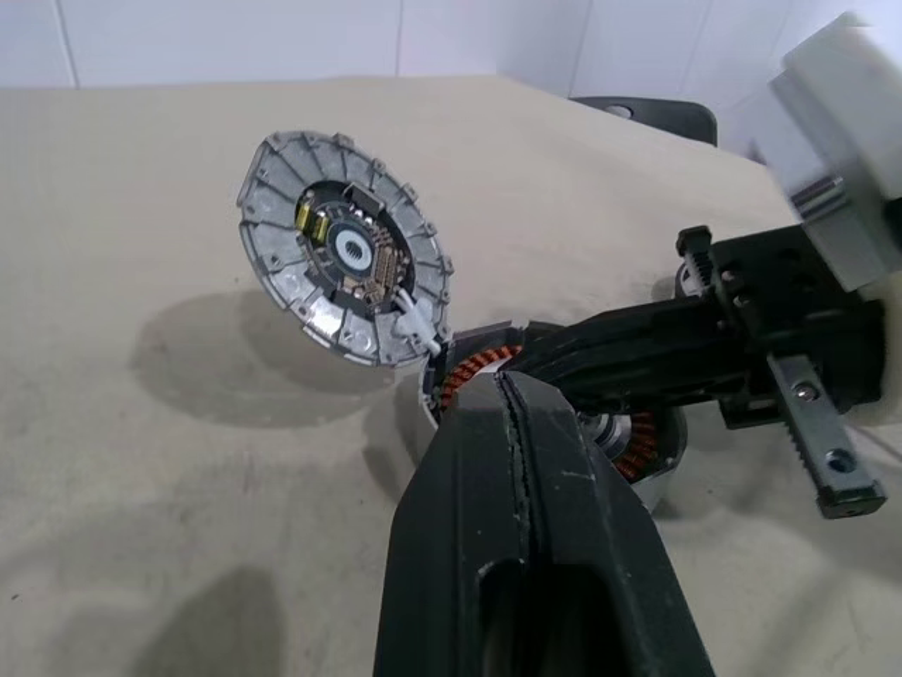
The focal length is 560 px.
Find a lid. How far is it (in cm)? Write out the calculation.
Pixel: (343, 250)
Opposite edges: (281, 132), (406, 363)
Apparent size = √((406 − 281)² + (363 − 132)²) = 263 px
True size ≈ 8.9 cm
Depth = focal length × true size ÷ apparent size = 560 × 8.9 ÷ 263 = 19.0 cm
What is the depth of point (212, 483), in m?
0.172
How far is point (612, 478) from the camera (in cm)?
7.0
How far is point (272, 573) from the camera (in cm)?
15.0
